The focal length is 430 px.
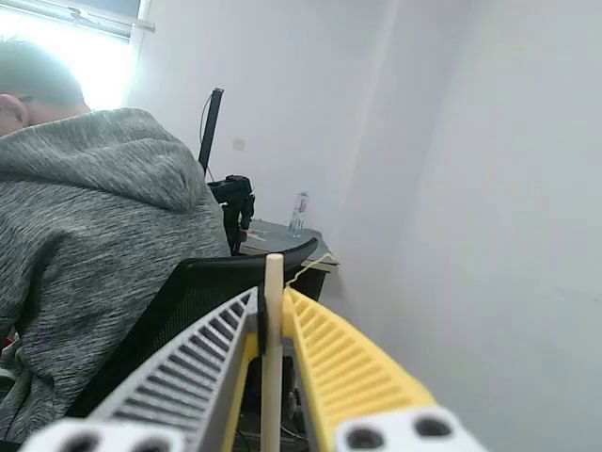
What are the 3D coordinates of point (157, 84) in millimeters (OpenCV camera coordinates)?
(-584, -596, 1880)

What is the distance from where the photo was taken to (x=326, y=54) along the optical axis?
1.926 meters

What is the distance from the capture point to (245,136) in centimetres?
196.0

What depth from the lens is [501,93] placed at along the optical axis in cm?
119.2

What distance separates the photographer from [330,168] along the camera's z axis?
2.025 metres

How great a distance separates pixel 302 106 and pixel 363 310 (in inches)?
37.14

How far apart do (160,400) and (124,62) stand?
2.024 metres

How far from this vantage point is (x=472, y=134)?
4.212 ft

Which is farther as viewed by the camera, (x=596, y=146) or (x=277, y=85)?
(x=277, y=85)

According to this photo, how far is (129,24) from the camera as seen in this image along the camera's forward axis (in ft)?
5.945

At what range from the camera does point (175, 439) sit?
0.071 meters

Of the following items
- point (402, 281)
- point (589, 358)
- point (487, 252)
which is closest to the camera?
point (589, 358)

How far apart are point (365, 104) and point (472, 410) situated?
53.97 inches

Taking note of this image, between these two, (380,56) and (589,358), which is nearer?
(589,358)

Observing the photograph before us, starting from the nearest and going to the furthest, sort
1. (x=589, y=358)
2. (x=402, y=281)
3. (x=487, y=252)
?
(x=589, y=358) < (x=487, y=252) < (x=402, y=281)

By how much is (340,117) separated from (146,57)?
892 mm

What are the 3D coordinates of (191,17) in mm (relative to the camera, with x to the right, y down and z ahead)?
(-427, -871, 1844)

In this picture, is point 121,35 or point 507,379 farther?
point 121,35

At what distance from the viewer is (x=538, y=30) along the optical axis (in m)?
1.105

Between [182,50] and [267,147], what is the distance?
1.815 ft

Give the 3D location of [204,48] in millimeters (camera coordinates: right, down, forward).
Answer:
(-377, -751, 1874)

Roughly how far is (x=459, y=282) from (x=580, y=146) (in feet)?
1.555

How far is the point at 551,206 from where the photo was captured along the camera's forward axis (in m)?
0.941
